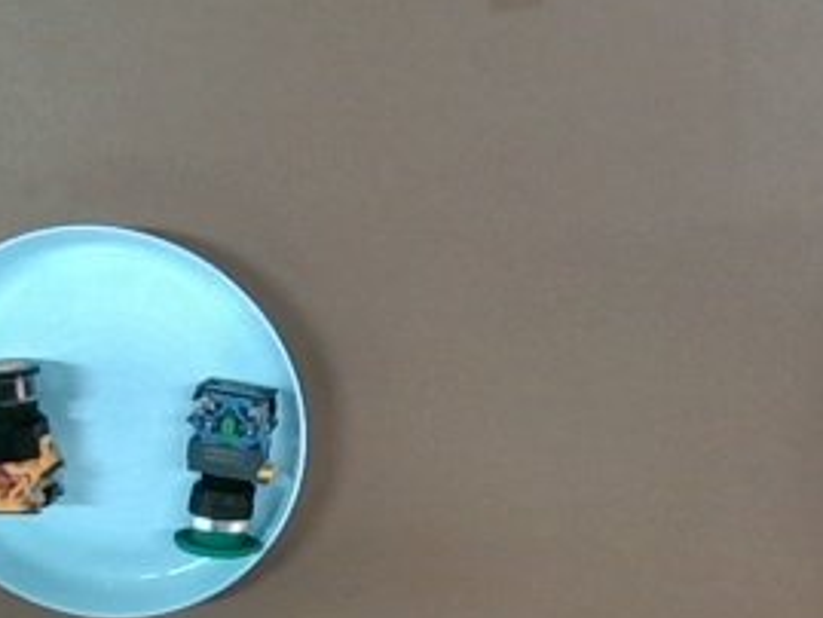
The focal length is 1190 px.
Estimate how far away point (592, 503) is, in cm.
57.8
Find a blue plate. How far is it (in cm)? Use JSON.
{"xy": [123, 316], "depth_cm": 54.8}
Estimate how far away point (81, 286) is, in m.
0.543
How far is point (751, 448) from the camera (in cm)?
57.5
